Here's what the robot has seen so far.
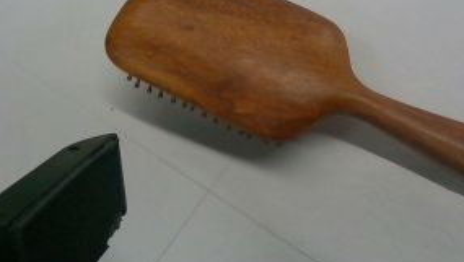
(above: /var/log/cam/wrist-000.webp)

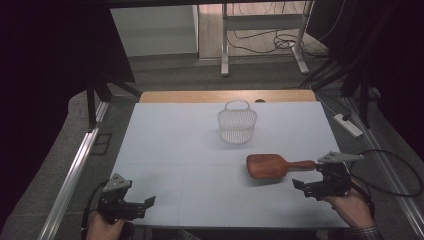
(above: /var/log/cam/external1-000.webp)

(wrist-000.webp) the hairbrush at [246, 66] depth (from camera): 18.3 centimetres
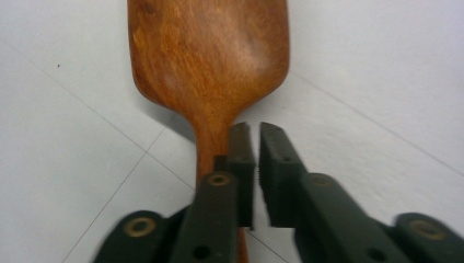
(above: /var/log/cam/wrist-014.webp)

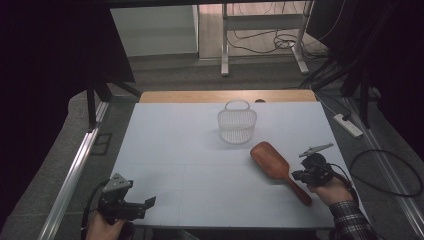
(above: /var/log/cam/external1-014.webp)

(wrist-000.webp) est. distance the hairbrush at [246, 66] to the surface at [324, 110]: 4.6 centimetres
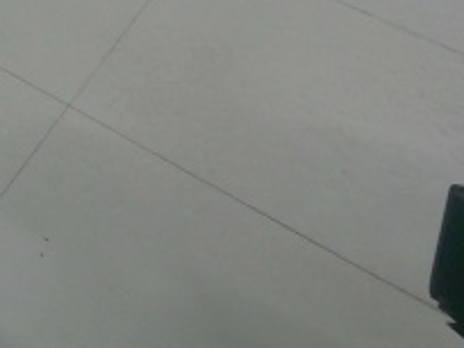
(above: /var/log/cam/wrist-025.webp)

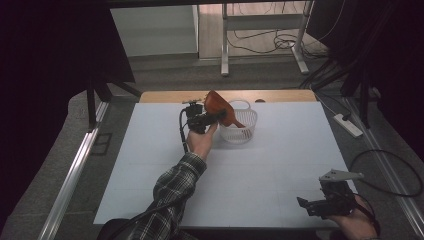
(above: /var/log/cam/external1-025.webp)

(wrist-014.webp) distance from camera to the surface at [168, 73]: 9.7 centimetres
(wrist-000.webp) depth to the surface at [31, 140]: 24.5 centimetres
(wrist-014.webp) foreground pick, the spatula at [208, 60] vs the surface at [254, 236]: the spatula at [208, 60]
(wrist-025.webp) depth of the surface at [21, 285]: 15.6 centimetres
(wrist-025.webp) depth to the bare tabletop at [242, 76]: 19.1 centimetres
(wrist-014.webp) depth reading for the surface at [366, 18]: 15.0 centimetres
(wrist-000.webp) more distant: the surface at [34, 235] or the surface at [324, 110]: the surface at [324, 110]
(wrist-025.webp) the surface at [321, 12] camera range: 20.3 centimetres
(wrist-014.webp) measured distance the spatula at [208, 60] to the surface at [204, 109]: 2.0 centimetres
